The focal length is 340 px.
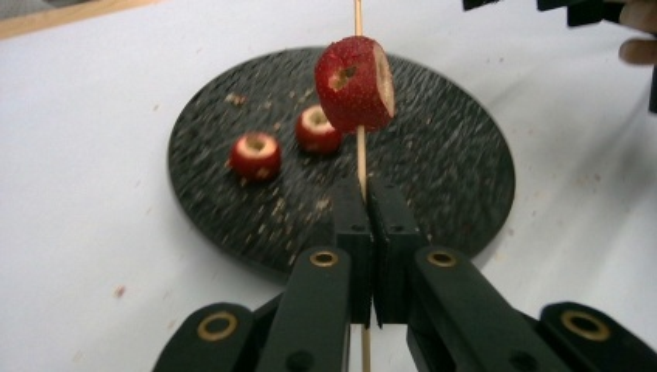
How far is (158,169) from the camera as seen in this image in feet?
0.699

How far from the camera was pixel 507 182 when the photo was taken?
194 millimetres

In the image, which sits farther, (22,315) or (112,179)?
(112,179)

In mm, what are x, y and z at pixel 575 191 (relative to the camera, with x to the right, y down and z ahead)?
(164, 3, 221)

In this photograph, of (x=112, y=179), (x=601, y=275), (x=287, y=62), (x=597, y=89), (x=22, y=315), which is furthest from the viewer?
(x=597, y=89)

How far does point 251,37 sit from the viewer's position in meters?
0.326

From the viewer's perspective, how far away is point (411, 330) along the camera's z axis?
7.6 centimetres

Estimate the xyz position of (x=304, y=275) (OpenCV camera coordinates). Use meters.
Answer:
(-0.005, 0.018, 0.066)

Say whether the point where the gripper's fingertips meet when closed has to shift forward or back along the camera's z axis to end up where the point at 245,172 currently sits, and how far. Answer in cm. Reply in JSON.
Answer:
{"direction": "forward", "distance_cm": 7.5}

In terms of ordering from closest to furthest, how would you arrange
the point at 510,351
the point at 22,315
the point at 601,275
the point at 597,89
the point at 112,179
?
the point at 510,351
the point at 22,315
the point at 601,275
the point at 112,179
the point at 597,89

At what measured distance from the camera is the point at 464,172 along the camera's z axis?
20.6 centimetres

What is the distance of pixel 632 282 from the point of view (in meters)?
0.181

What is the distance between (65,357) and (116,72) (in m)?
0.224

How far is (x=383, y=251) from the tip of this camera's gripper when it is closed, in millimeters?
37

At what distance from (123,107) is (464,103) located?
251 millimetres

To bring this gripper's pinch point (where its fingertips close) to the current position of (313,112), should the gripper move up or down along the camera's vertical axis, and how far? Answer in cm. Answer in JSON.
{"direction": "up", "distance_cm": 5.4}

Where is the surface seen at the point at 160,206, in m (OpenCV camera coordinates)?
(-0.098, 0.012, 0.195)

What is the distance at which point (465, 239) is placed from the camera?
0.554ft

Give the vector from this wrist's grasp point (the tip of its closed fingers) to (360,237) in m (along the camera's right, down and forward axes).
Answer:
(-0.002, 0.004, -0.036)

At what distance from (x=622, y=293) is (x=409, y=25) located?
0.307 meters

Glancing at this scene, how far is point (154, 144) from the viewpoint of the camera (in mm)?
227

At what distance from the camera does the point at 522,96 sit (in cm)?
28.9

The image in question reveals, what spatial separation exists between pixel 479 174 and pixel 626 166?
128 mm

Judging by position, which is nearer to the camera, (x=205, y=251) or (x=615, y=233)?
(x=205, y=251)

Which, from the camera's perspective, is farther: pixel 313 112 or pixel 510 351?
pixel 313 112

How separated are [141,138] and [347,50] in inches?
7.70

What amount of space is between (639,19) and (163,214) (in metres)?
0.277
